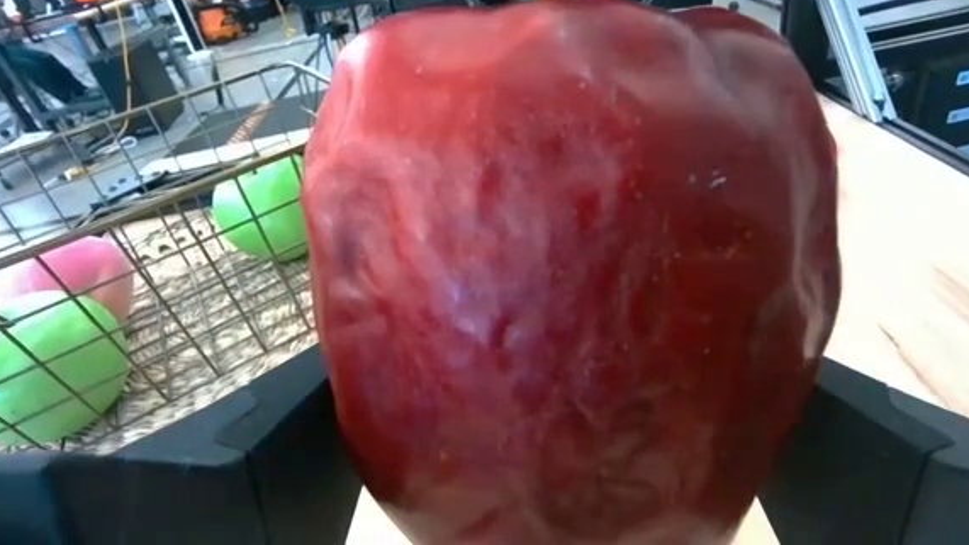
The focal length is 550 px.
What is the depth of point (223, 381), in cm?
32.2
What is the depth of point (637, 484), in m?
0.066
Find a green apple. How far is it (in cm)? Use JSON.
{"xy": [56, 333], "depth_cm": 28.3}
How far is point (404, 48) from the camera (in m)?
0.064
